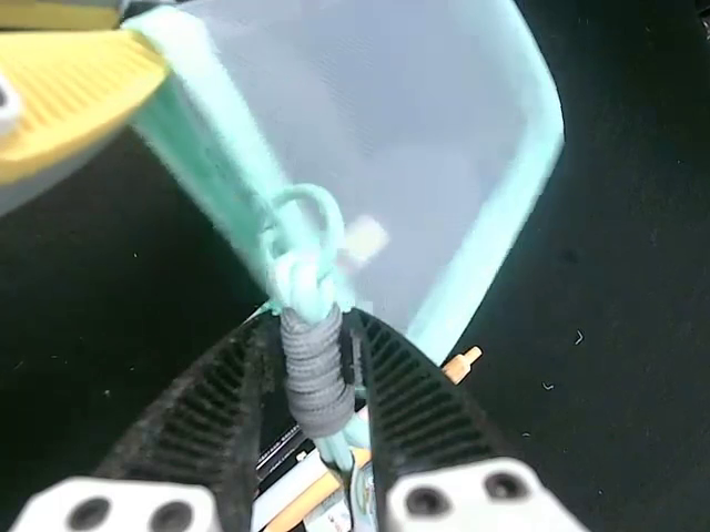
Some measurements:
[request] How much more remote from the camera is point [496, 222] than point [131, 84], in mm? Answer in JSON.
[reply] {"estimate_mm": 161}
[request] If you measured from the camera, how much farther would point [660, 499] be than point [142, 234], in mm? Answer in JSON.
[reply] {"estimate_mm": 96}
[request] From where the camera stands, is point [508, 58] or point [166, 304] closer? Answer in JSON.
[reply] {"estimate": "point [166, 304]"}
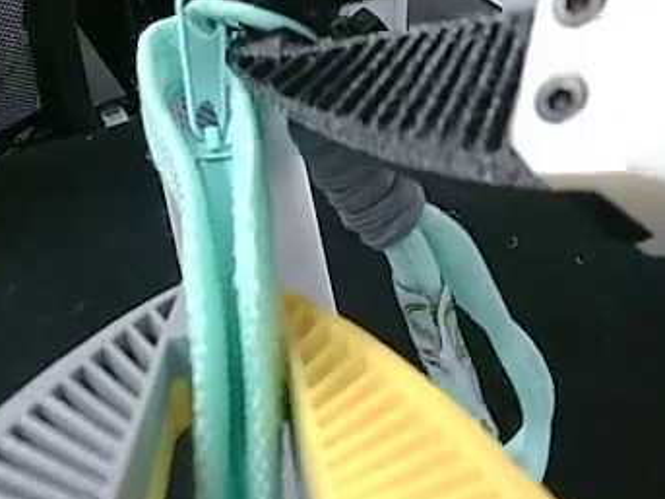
[request] From where the camera stands, is point [590, 371] or the pouch at [218, 214] closer? Answer in JSON.
[reply] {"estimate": "pouch at [218, 214]"}
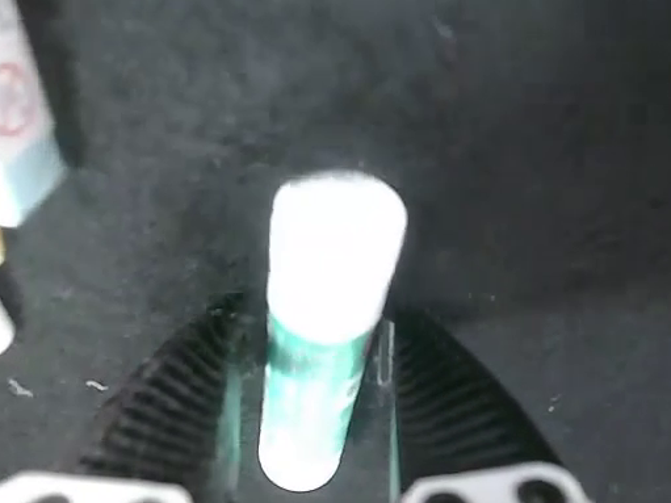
[request] From where the camera stands, is point [500, 346] or point [566, 41] closer? Answer in JSON.
[reply] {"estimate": "point [566, 41]"}
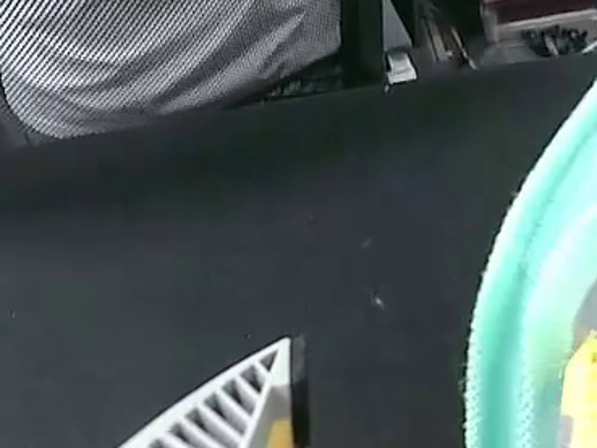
[request] From where the camera stands, is point [309, 7] or point [421, 81] closer? Answer in JSON.
[reply] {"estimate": "point [421, 81]"}
